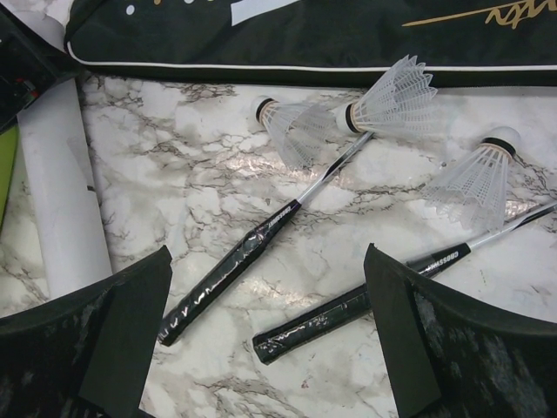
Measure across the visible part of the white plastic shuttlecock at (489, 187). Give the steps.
Actual span ~ 4.7 cm
Edge pixels: (464, 158), (505, 206)
Span in the image = sqrt((505 - 464)**2 + (206 - 158)**2) = 63 px
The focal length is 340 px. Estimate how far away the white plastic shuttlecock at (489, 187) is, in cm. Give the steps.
Depth = focal length * actual span / span in the image = 340 * 4.7 / 63 = 25.4 cm
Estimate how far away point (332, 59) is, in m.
0.305
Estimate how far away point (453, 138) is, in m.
0.288
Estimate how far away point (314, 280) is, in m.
0.328
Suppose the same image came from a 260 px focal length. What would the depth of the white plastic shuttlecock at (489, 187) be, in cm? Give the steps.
Depth = focal length * actual span / span in the image = 260 * 4.7 / 63 = 19.4 cm
